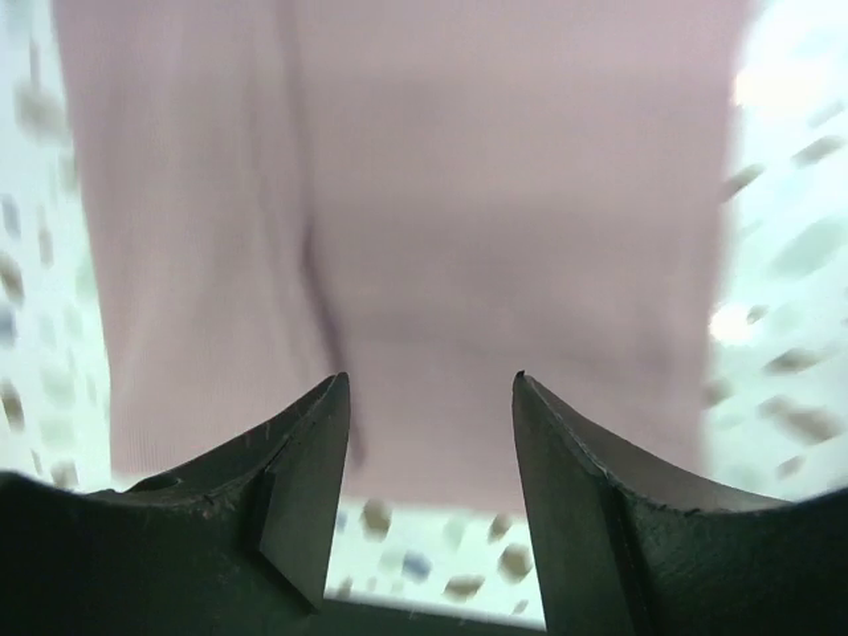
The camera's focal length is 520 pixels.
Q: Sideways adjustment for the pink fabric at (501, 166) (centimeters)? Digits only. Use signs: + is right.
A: 2.7
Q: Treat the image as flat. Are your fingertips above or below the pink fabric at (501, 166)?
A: Below
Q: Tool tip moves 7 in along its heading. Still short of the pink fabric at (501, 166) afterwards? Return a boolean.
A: False
